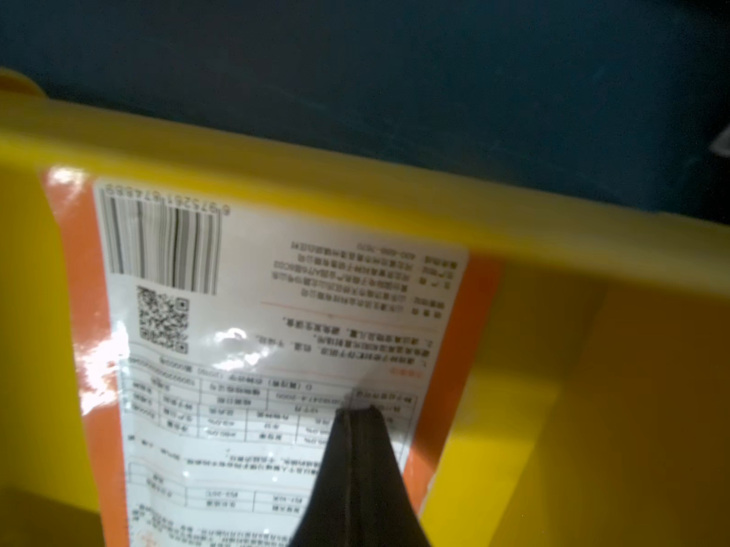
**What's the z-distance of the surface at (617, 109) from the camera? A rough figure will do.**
The surface at (617, 109) sits 0.07 m from the camera.

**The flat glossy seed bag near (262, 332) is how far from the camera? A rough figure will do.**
Looking through the camera, the flat glossy seed bag near (262, 332) is about 0.08 m away.

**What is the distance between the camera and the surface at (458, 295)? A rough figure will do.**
The range from the camera to the surface at (458, 295) is 0.08 m.

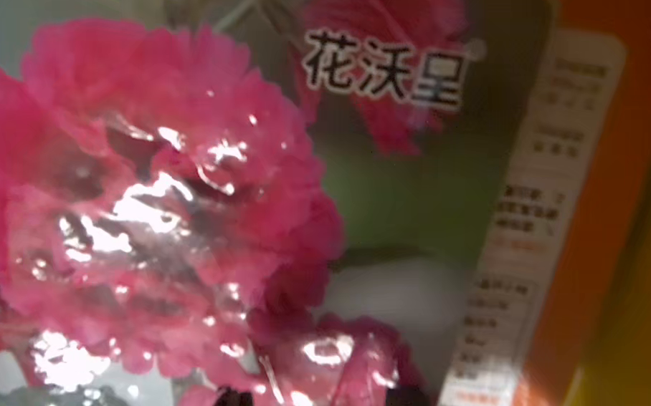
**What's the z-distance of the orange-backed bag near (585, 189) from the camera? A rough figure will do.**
The orange-backed bag near (585, 189) sits 0.09 m from the camera.

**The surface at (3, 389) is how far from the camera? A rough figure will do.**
Looking through the camera, the surface at (3, 389) is about 0.11 m away.

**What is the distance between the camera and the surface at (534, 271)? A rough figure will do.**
The range from the camera to the surface at (534, 271) is 0.10 m.

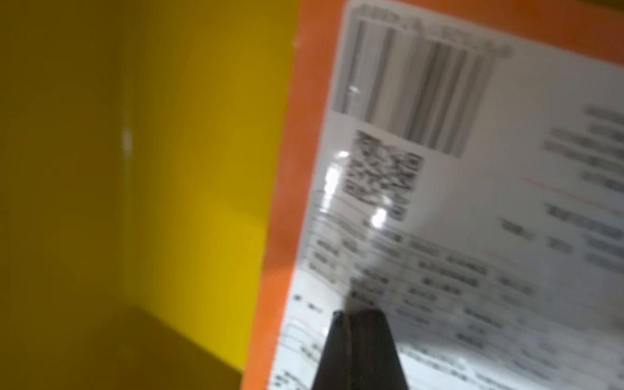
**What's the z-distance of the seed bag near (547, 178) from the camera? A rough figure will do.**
The seed bag near (547, 178) sits 0.06 m from the camera.

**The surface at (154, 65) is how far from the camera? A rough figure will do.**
Looking through the camera, the surface at (154, 65) is about 0.10 m away.

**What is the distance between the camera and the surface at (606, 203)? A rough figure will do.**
The range from the camera to the surface at (606, 203) is 0.06 m.

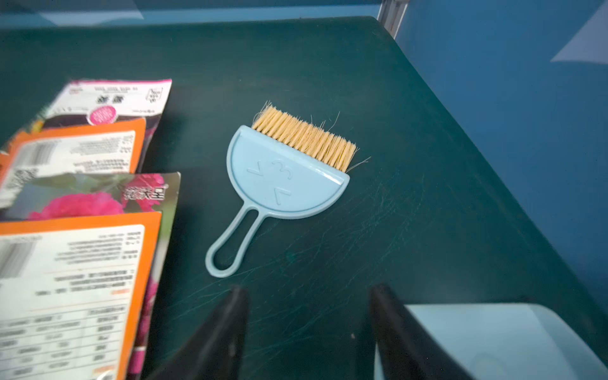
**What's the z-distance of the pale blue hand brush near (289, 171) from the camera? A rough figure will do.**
The pale blue hand brush near (289, 171) sits 0.21 m from the camera.

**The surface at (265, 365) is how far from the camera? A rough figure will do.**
Looking through the camera, the surface at (265, 365) is about 0.14 m away.

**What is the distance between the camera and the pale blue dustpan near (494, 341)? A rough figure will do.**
The range from the camera to the pale blue dustpan near (494, 341) is 0.15 m.

